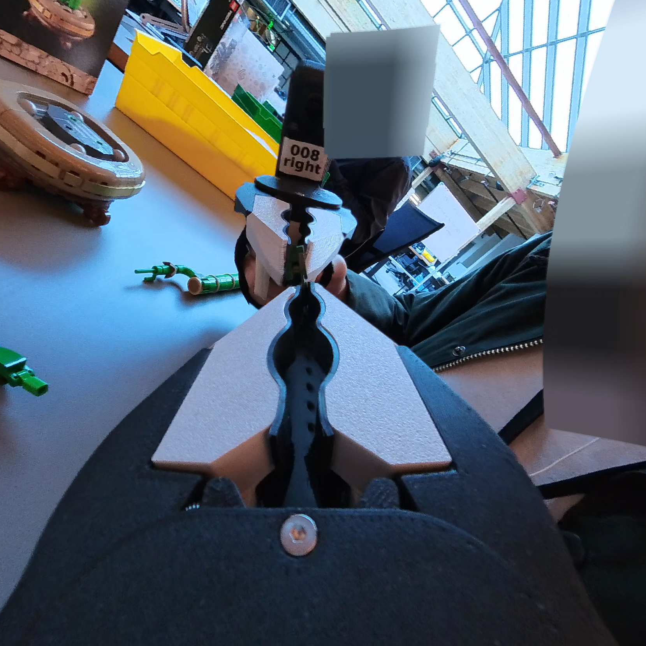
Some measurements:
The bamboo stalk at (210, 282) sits 28.4 centimeters from the camera.
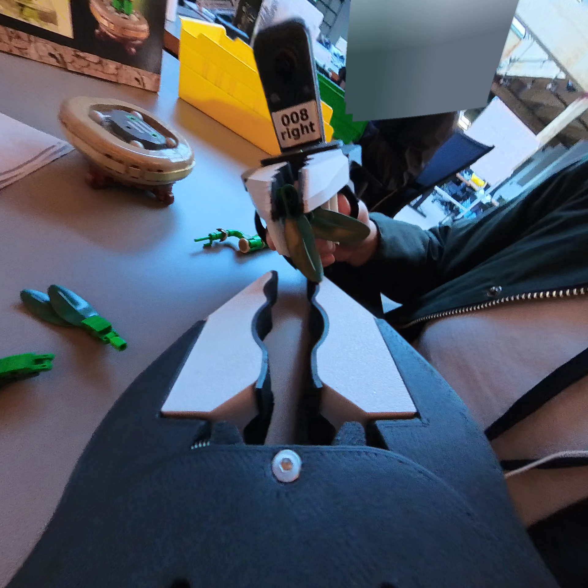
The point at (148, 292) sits 19.3 centimeters from the camera.
